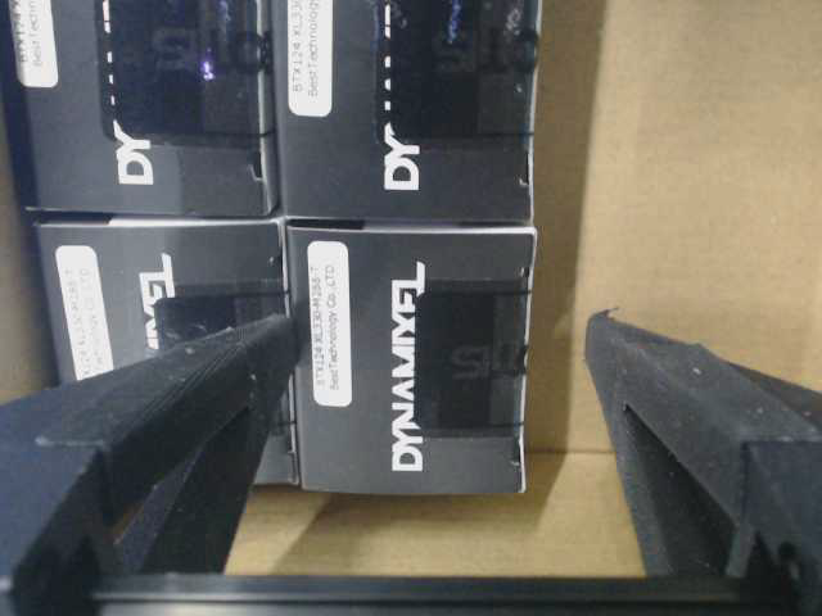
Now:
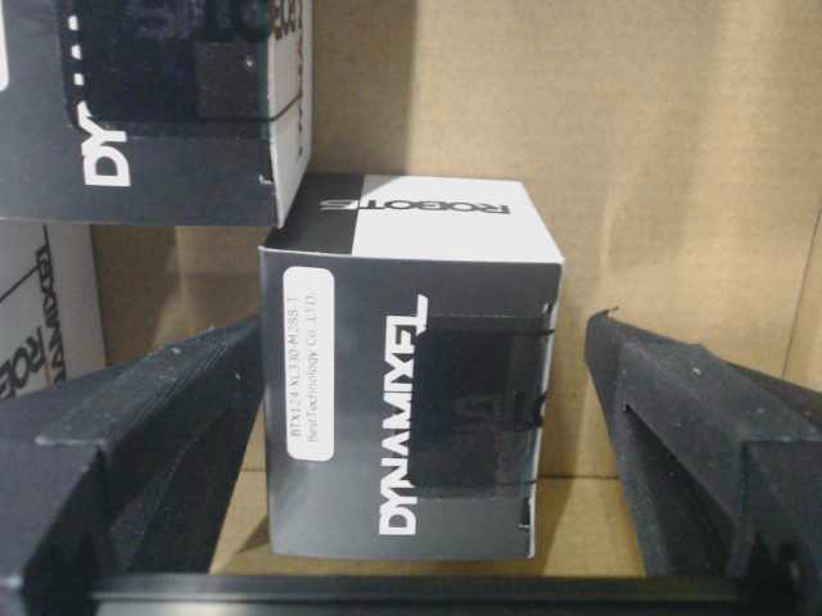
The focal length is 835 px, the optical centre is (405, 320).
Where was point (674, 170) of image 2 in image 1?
[818, 178]
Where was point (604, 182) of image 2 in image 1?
[756, 190]
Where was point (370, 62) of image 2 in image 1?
[560, 90]
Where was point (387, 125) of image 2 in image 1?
[571, 143]
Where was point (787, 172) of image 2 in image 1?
out of view
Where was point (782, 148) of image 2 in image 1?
out of view
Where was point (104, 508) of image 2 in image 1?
on the gripper
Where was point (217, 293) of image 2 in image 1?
hidden
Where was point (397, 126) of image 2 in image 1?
[580, 144]
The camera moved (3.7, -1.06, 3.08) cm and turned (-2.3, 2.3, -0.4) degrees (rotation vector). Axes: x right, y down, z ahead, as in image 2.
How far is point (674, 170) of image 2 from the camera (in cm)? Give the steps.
Match in image 1: (818, 178)
Lens distortion: small
Without the rotation = (818, 178) rotated by (2.3, -2.3, 0.4) degrees = (781, 149)
Disparity in x = 781 - 674 = 107 px
Pixels from centre = 781 - 405 = 376 px
Depth = (focal length × move right - pixels from centre × move ahead) / disparity = (835 × 3.7 - 376 × 3.08) / 107 = (3089.5 - 1158.08) / 107 = 1931.42 / 107 = 18.1 cm
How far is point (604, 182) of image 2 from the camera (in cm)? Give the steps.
Match in image 1: (756, 190)
Lens distortion: small
Without the rotation = (756, 190) rotated by (2.3, -2.3, 0.4) degrees = (720, 160)
Disparity in x = 720 - 604 = 116 px
Pixels from centre = 720 - 405 = 315 px
Depth = (focal length × move right - pixels from centre × move ahead) / disparity = (835 × 3.7 - 315 × 3.08) / 116 = (3089.5 - 970.2) / 116 = 2119.3 / 116 = 18.3 cm
